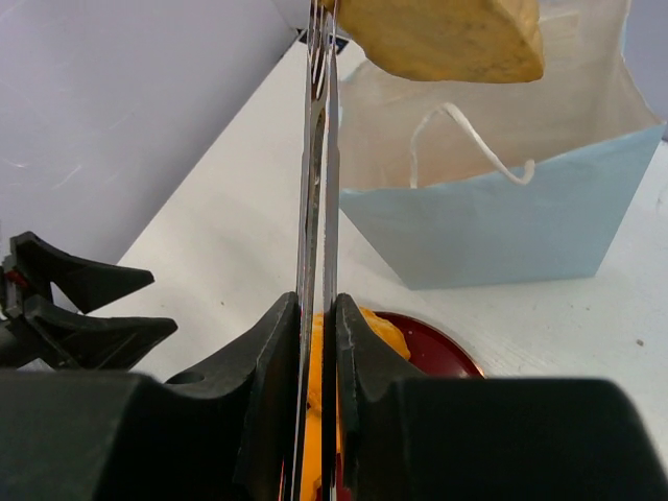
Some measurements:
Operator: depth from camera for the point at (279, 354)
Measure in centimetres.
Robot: 9.3 cm
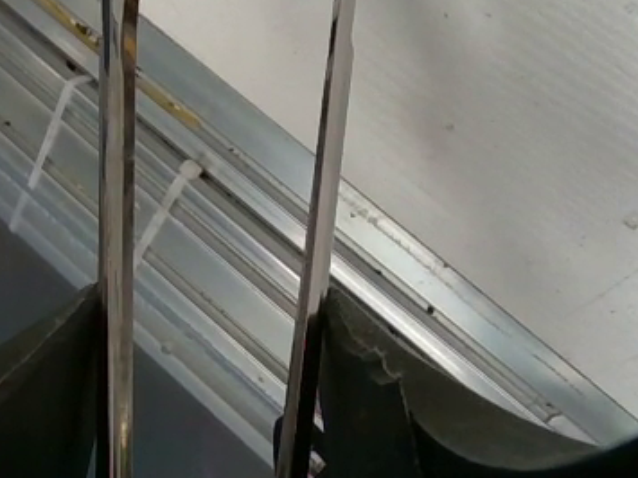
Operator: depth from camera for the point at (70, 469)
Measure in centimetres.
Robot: 11.1 cm
